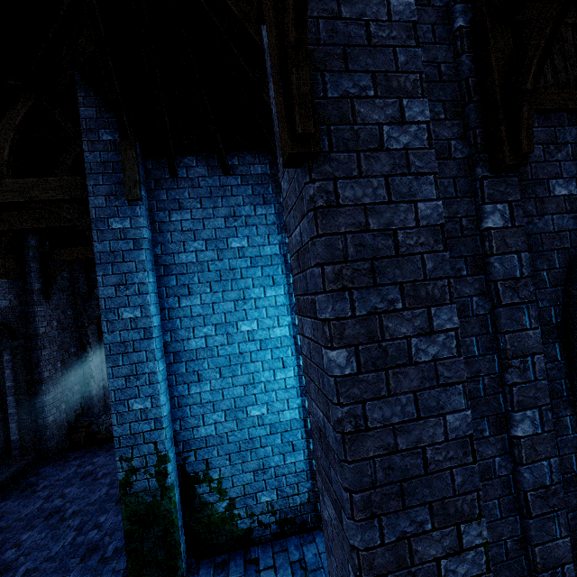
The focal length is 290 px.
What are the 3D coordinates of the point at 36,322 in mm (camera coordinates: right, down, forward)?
(-8352, 1121, 9562)

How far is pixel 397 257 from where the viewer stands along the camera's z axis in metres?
2.06

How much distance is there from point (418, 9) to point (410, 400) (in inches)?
140

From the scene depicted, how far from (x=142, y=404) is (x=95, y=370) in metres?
10.4

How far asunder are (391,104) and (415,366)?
1.91 metres

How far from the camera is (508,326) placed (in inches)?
105

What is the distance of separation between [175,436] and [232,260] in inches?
128

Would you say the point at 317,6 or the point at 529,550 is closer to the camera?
the point at 317,6

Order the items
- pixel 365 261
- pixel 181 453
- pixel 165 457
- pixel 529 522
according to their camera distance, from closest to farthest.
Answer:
pixel 365 261 → pixel 529 522 → pixel 165 457 → pixel 181 453

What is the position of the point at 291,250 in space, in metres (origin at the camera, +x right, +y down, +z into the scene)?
(0.03, -0.37, 2.81)

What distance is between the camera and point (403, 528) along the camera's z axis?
198 centimetres

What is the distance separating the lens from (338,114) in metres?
2.04

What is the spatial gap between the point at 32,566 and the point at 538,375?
28.5 feet

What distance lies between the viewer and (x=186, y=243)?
205 inches

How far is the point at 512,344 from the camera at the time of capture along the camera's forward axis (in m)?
2.68

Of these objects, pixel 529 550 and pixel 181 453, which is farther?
pixel 181 453

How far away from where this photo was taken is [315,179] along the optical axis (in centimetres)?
199

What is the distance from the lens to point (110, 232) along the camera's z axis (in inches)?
187

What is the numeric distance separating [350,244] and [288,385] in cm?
401

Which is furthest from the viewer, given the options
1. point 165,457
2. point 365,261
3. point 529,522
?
point 165,457

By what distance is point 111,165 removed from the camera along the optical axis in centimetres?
479

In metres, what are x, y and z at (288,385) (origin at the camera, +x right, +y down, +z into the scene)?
(0.01, 1.81, 5.39)

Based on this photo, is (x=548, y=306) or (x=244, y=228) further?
(x=244, y=228)
